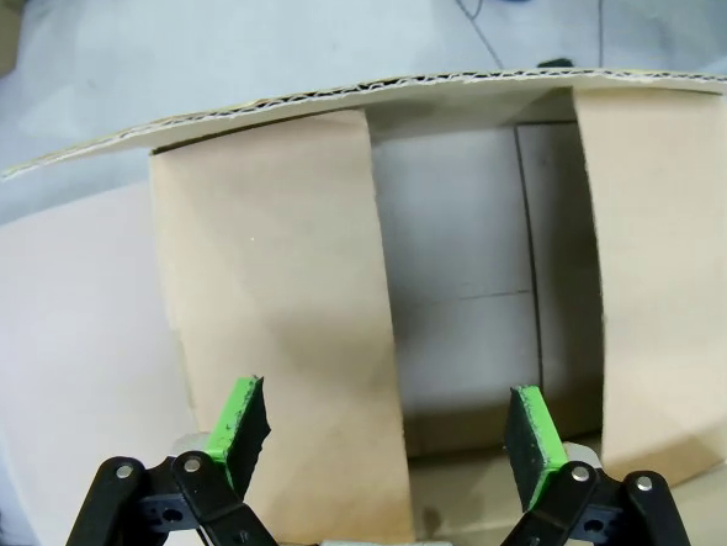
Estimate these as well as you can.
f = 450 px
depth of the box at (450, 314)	12.7 inches
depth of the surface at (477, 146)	12.3 inches
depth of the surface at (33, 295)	14.2 inches
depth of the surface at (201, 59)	14.8 inches
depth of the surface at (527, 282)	12.5 inches
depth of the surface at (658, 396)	8.5 inches
